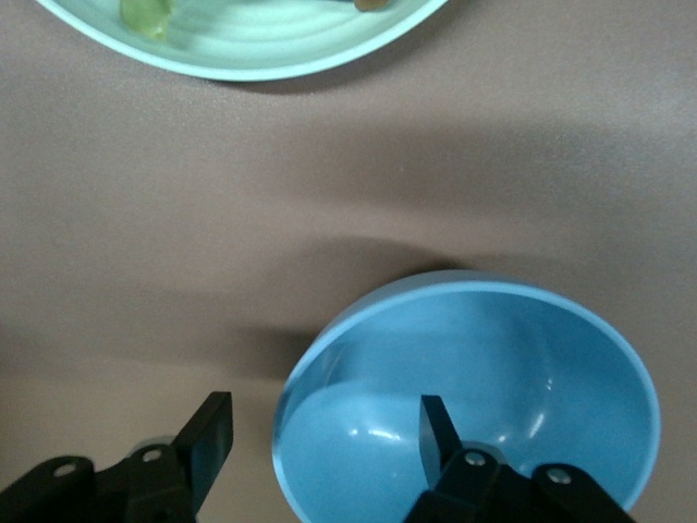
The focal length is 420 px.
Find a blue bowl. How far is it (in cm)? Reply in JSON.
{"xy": [490, 382], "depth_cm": 19.5}
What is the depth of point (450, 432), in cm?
12.8
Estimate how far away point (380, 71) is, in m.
0.159
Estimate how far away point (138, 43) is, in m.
0.138
